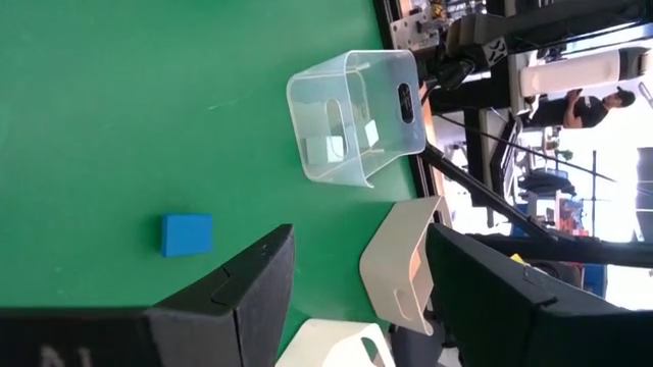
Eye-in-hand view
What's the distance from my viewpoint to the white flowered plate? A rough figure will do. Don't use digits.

Not in this picture

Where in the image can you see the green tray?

Green tray not found

What distance is the blue cube from the camera at? A rough figure will do. Don't use digits.

Twenty-four centimetres

